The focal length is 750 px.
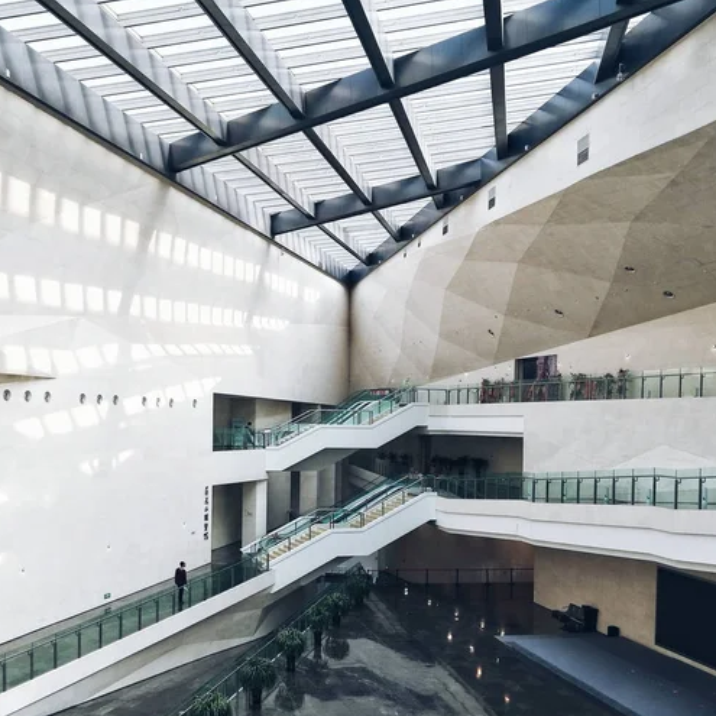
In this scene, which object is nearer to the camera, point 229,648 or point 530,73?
point 530,73

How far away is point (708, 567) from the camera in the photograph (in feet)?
49.2

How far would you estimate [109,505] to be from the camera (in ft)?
57.7

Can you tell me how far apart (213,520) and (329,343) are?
12.0 metres

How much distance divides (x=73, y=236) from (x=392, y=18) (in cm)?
813

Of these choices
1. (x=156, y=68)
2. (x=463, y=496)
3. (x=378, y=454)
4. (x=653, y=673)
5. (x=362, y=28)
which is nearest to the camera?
(x=362, y=28)

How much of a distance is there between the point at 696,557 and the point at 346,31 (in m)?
12.4

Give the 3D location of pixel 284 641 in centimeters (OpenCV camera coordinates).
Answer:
(-174, 666, 1776)

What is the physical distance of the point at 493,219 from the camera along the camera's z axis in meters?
22.4

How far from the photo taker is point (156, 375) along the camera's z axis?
19643mm

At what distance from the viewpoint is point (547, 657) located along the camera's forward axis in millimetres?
19270

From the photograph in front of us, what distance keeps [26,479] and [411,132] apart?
11751mm

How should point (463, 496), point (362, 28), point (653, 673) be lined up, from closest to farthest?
point (362, 28) < point (653, 673) < point (463, 496)

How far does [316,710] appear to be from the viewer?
15.6 m

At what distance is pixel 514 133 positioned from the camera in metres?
20.5

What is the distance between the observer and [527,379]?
2641cm

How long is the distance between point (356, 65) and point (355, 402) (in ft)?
43.4

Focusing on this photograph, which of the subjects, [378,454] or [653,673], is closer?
[653,673]

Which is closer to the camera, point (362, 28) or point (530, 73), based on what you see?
point (362, 28)

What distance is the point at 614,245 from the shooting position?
19263 mm

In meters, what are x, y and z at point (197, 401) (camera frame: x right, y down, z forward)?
(-4.67, 1.26, 21.71)

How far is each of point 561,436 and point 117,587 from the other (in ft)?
43.2

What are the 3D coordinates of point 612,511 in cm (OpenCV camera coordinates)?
(594, 357, 1777)
